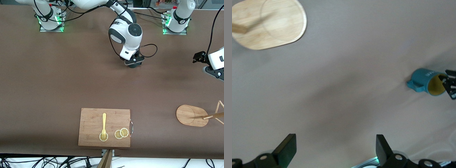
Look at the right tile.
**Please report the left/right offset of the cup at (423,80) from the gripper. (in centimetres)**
Right: 27.6 centimetres

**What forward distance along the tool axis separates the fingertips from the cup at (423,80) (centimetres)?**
30.1 centimetres

